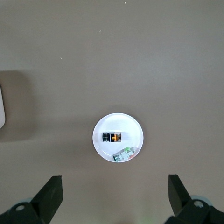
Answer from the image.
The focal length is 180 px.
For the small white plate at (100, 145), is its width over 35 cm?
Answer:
Nope
